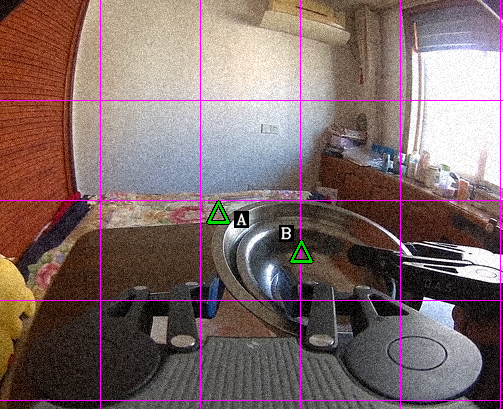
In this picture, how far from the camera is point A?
121.7 cm
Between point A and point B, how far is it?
103.1 cm
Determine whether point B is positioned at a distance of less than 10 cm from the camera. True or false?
False
